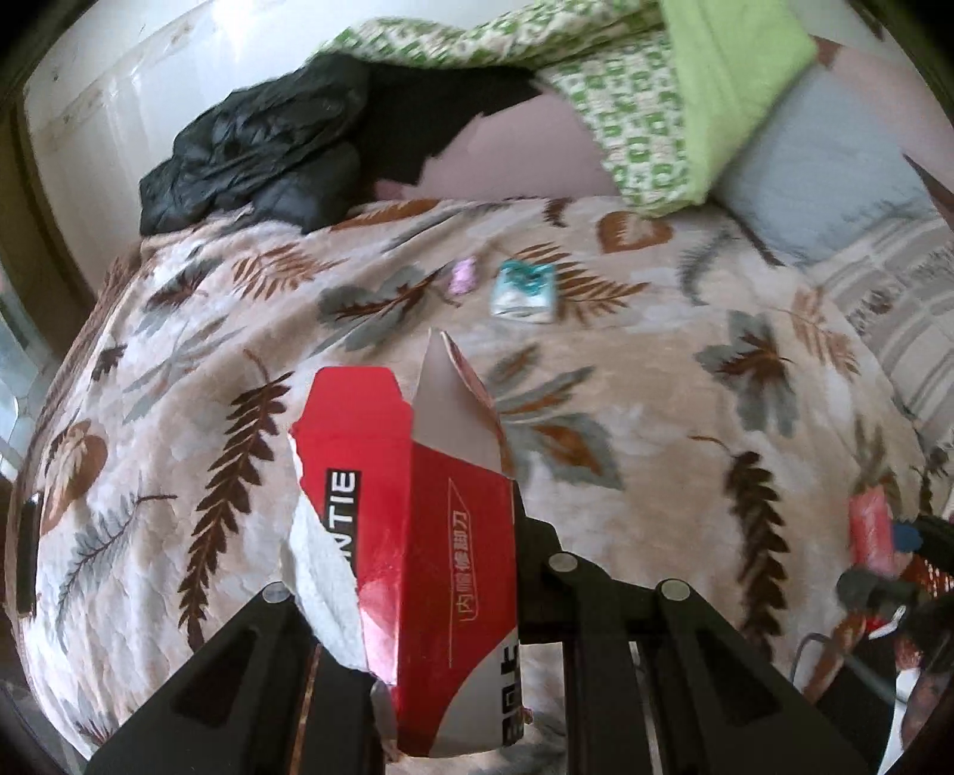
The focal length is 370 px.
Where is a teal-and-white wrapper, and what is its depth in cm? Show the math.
Location: (525, 293)
Edges: (494, 287), (558, 295)
Size in the image = √((558 − 494)² + (295 − 287)²) = 64 px
Real size ≈ 5.8 cm
Depth = focal length × real size / size in the image = 370 × 5.8 / 64 = 33.5 cm
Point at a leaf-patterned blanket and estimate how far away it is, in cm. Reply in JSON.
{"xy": [656, 418], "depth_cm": 24.5}
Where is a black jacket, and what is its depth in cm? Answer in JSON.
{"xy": [257, 155], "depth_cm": 37.3}
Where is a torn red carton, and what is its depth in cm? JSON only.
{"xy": [382, 453], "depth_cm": 7.3}
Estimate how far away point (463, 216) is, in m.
0.455
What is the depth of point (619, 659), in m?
0.050
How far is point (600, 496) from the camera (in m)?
0.210
